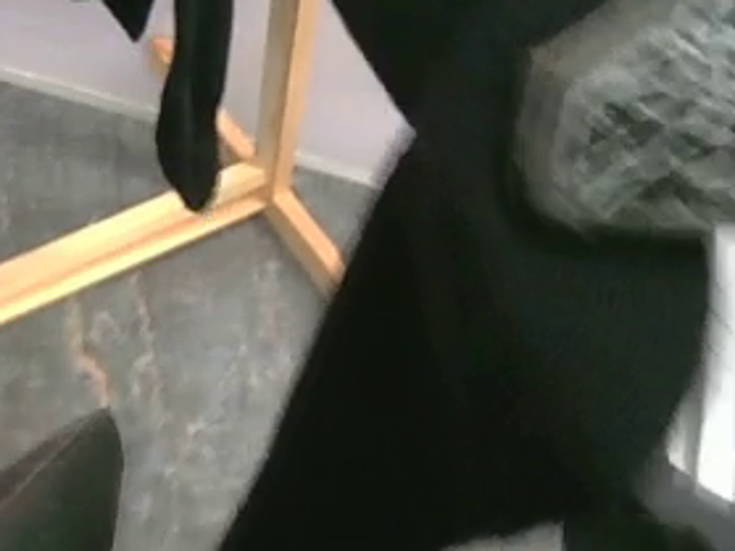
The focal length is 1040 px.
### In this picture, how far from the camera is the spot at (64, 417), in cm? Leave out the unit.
53.0

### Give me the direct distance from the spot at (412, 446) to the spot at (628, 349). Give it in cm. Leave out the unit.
3.2

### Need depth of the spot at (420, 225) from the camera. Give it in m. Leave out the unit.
0.097

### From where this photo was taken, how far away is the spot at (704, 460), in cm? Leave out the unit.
57.8

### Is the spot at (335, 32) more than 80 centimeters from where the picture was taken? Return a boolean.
false

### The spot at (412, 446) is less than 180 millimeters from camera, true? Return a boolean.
true

